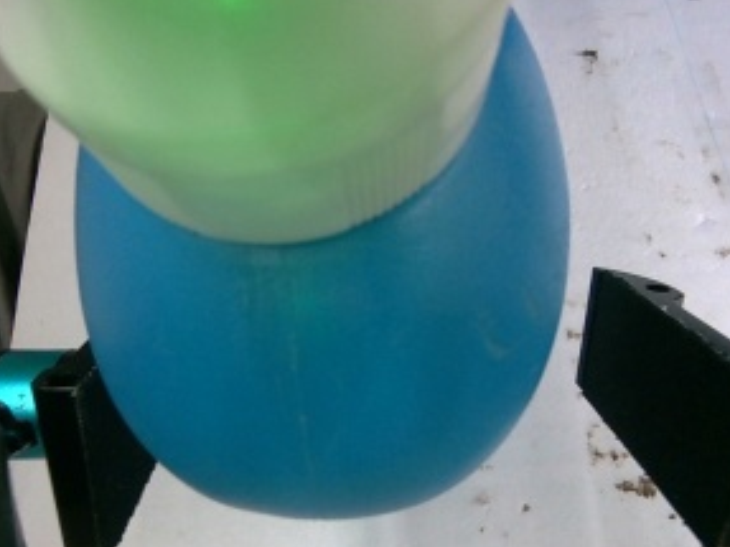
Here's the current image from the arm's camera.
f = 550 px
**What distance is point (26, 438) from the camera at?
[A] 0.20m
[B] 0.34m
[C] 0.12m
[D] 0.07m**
D

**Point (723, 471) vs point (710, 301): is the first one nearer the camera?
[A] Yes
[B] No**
A

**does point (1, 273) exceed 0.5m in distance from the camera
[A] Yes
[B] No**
B

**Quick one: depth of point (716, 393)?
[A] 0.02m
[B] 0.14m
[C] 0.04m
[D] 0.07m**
D

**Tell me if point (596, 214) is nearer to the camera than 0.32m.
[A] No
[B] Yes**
B

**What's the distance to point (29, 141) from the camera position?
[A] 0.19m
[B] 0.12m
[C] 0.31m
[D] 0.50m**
C

